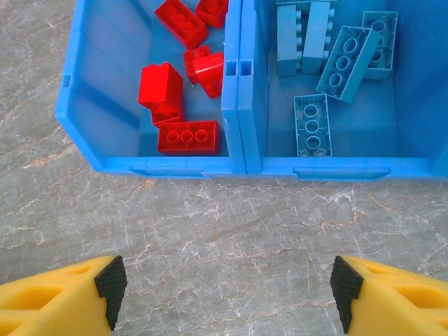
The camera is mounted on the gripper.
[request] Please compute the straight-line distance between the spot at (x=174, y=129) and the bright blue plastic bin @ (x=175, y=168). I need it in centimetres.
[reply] 5.8 centimetres or so.
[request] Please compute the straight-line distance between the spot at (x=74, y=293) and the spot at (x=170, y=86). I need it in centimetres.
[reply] 24.0 centimetres or so.
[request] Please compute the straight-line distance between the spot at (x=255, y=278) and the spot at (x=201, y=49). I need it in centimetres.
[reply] 25.2 centimetres or so.
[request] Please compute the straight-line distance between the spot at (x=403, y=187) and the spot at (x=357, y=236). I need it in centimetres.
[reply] 6.5 centimetres or so.
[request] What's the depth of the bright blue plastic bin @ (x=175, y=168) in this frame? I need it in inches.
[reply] Roughly 10.0 inches from the viewpoint.
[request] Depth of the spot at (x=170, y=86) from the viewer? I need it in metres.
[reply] About 0.277 metres.
